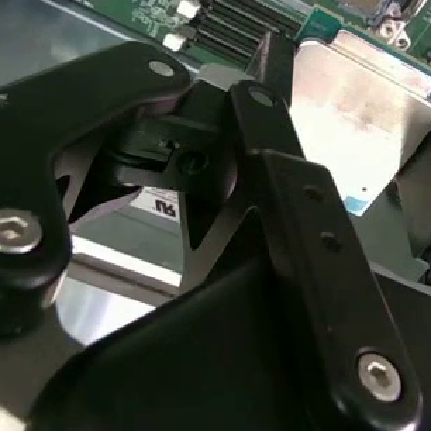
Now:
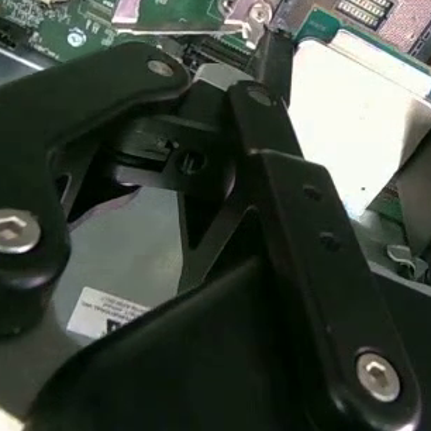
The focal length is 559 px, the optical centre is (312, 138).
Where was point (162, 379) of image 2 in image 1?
on the gripper
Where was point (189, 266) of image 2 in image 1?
on the gripper
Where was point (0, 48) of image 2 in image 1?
out of view
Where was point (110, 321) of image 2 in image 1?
[158, 201]
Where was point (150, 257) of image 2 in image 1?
hidden
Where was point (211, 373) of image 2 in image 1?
on the gripper
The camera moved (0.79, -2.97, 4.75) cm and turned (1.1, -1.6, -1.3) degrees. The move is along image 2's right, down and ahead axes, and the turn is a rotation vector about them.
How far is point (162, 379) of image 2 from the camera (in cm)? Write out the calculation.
In image 1: it moves with the camera, so can't triangulate
Depth ≈ 5.8 cm
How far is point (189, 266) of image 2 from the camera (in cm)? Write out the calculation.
In image 1: it moves with the camera, so can't triangulate
Depth ≈ 10.2 cm
